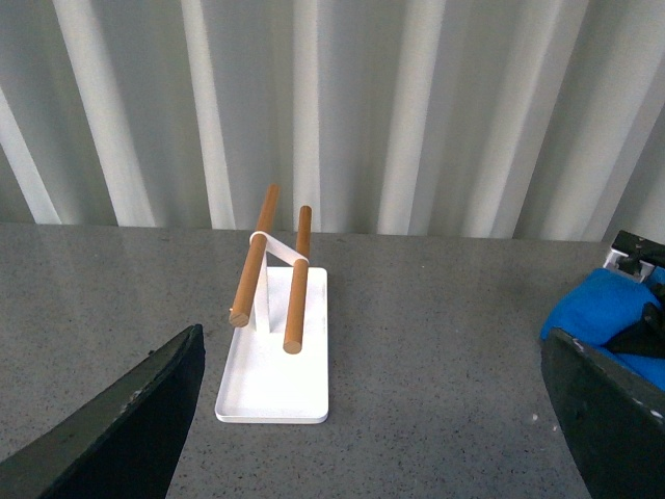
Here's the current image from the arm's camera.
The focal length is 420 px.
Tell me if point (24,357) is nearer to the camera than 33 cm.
No.
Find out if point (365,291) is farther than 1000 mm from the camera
No.
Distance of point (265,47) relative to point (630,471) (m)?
0.610 m.
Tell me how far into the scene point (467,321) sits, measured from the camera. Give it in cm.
52.7 cm.
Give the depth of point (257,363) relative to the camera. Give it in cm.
44.9 cm.
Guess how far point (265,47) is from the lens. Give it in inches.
22.4 in.
